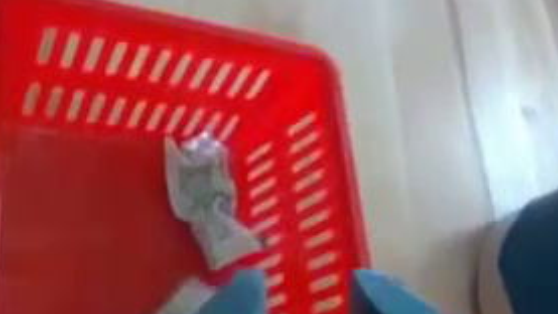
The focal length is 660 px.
Is the spot at pixel [530, 39] out past 300 mm from the camera?
yes
Does the spot at pixel [504, 17] appear closer to the camera than the spot at pixel [99, 33] in this picture?
no
Depth reading at the spot at pixel [99, 184]?
219 mm from the camera.
Tell me how far into the scene the spot at pixel [432, 186] sits, measured from the camera.
303 mm.
What's the depth to the spot at pixel [35, 222]?
Its depth is about 204 mm.
depth from camera for the spot at pixel [403, 294]
That's 95 mm.
